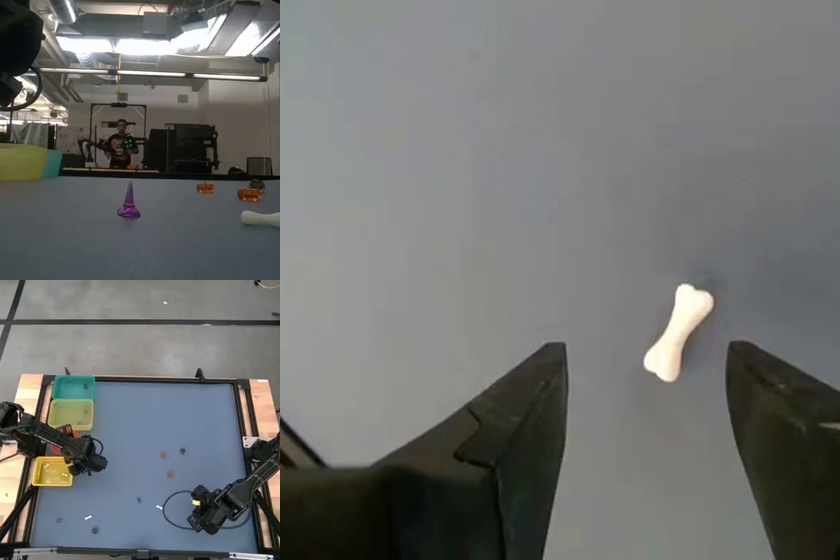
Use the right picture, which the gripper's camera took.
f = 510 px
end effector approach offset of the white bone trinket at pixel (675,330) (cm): 3
